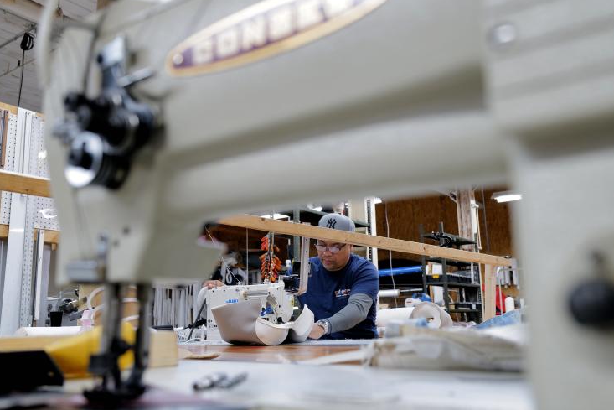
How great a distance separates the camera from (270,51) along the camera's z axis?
596 millimetres

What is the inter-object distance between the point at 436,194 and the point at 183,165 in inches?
415

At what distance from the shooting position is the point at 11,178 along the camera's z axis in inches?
61.0

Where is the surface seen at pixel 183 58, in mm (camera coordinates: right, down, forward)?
(-151, -179, 690)

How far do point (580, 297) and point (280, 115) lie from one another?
347 mm

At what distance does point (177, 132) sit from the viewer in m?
0.69

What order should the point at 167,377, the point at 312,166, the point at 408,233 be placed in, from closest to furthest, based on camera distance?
1. the point at 312,166
2. the point at 167,377
3. the point at 408,233

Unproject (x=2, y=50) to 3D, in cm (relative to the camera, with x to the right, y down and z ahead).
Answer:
(-348, -176, 645)

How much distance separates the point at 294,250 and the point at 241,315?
5.25ft

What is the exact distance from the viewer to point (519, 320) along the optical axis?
63.6 inches

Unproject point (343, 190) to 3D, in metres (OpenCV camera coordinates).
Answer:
(0.04, -0.01, 0.58)

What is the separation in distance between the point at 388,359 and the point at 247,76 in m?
0.65

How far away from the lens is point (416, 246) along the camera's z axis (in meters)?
3.61

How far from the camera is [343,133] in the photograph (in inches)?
22.4

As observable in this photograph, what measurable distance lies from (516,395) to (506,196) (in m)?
9.44

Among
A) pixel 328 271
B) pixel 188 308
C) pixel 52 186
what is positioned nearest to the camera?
pixel 52 186

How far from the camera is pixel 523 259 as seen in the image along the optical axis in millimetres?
387

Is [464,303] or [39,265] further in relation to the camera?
[464,303]

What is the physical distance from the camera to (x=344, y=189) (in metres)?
0.58

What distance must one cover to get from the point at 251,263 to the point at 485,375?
4.31 meters

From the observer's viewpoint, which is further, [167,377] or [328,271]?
[328,271]

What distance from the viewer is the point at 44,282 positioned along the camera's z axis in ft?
10.2

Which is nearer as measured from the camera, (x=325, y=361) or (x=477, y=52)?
(x=477, y=52)
